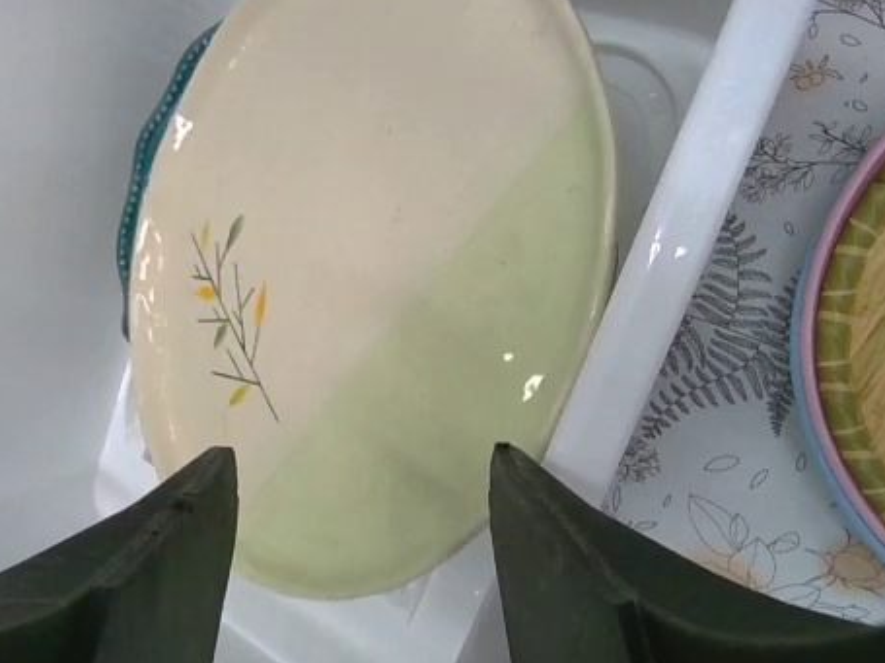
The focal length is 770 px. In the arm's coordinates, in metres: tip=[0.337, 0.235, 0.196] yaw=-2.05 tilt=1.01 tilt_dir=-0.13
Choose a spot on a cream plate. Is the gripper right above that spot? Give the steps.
Cream plate: at (372, 259)
Spot straight below the gripper: (445, 452)
Offset right in the image ~ -0.027 m
Offset up in the image ~ 0.052 m
Image right, in the arm's axes = (cos(yaw), sin(yaw)) = (cos(-2.05), sin(-2.05)) = (-0.461, -0.887)
Image up, in the arm's axes = (-sin(yaw), cos(yaw)) = (0.887, -0.461)
Move = offset right * image right + offset up * image up = -0.027 * (-0.461, -0.887) + 0.052 * (0.887, -0.461) = (0.059, 0.000) m
Target = tip + move = (0.337, 0.235) + (0.059, 0.000) = (0.396, 0.235) m
Length of the move = sqrt(0.059**2 + 0.000**2) = 0.059 m
Lined up (within 0.02 m)? 0.059 >= 0.02, so no
